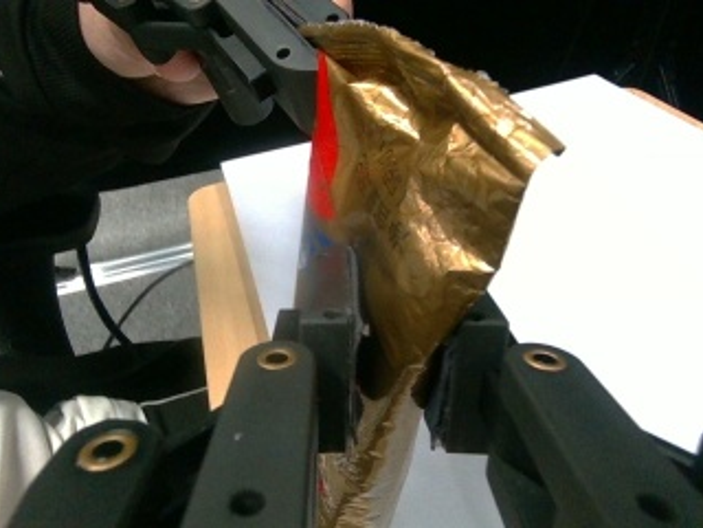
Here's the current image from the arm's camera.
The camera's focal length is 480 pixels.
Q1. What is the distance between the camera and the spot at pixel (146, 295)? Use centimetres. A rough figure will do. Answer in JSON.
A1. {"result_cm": 130}

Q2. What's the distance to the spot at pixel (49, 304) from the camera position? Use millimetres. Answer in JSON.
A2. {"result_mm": 499}

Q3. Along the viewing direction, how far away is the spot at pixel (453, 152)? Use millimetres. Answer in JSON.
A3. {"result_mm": 75}

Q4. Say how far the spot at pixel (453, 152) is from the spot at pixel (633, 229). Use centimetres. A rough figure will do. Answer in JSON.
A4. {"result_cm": 41}

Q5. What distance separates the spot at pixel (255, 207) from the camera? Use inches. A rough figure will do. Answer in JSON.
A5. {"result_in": 19}

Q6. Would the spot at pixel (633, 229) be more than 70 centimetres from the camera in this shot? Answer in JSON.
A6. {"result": false}

